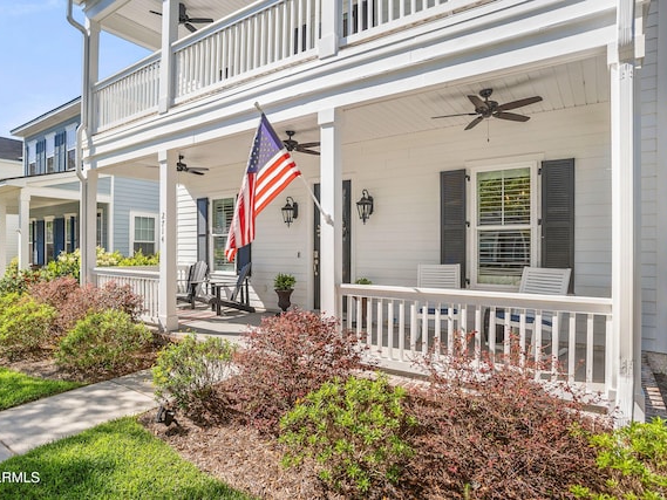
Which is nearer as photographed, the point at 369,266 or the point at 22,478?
the point at 22,478

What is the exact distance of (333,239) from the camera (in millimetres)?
4310

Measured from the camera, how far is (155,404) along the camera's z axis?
12.5ft

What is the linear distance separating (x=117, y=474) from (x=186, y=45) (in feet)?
18.8

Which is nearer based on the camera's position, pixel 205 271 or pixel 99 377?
pixel 99 377

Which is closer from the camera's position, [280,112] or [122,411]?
[122,411]

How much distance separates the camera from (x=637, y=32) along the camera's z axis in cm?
302

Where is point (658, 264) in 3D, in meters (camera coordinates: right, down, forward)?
(3.63, 0.16, 4.48)

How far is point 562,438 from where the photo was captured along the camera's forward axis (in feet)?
7.55

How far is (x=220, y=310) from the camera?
7.59m

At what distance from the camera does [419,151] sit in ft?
20.7

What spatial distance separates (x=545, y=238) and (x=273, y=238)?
4.96 meters

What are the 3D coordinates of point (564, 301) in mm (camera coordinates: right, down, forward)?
(1892, 423, 3260)

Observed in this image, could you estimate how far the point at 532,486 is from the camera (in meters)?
2.17

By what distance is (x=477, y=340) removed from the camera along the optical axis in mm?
3269

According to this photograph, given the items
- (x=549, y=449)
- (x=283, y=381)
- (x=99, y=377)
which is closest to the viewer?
(x=549, y=449)

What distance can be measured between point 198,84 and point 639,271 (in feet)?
20.1

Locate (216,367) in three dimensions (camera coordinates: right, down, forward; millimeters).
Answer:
(-1143, 1140, 3761)

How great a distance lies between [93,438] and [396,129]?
5421 mm

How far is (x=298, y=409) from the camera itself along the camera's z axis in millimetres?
2685

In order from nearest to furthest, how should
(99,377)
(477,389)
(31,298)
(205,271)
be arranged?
1. (477,389)
2. (99,377)
3. (31,298)
4. (205,271)

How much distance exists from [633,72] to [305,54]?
317 cm

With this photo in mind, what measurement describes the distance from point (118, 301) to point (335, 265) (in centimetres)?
366
